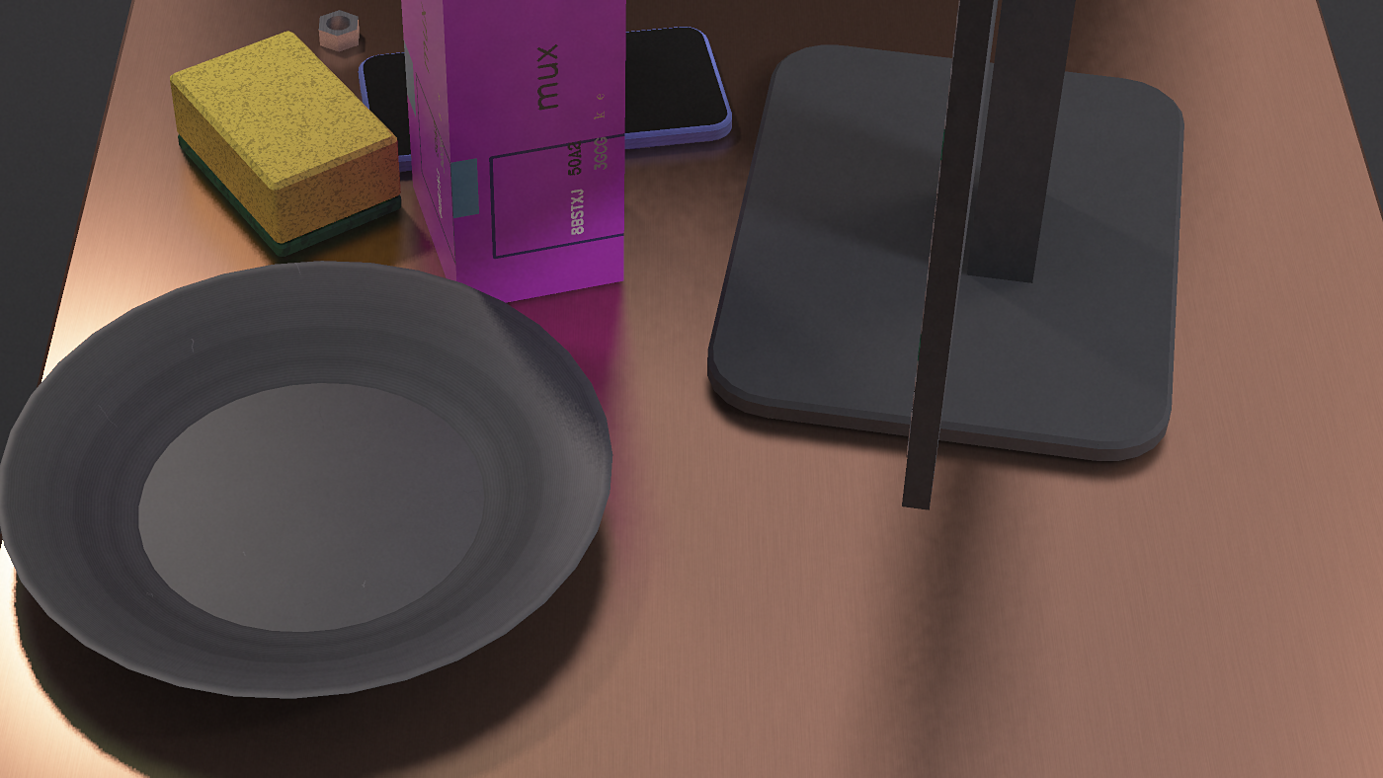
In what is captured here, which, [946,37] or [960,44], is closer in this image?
[960,44]

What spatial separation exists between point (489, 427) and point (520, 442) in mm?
15

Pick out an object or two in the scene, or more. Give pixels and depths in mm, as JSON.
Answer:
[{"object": "monitor", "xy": [1027, 281], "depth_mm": 1000}, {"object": "plate", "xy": [304, 479], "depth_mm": 925}]

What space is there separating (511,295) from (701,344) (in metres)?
0.075

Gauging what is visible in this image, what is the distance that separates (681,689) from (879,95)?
31.8cm

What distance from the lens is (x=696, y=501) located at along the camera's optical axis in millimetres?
928

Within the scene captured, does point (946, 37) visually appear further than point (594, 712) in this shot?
Yes

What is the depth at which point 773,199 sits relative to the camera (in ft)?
3.386

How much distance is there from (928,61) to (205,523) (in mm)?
374

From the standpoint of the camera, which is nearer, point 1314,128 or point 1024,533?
point 1024,533

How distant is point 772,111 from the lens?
107.2cm

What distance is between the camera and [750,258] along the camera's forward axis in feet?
3.303

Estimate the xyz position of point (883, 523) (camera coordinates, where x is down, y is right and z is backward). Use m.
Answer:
(0.047, 0.067, -0.922)

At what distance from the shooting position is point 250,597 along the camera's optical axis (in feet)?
2.903

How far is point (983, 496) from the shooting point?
3.061 feet

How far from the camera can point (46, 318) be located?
1.887 m

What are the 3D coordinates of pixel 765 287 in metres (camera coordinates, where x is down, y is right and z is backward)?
(-0.038, 0.028, -0.995)

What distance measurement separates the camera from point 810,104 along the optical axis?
107.6 centimetres
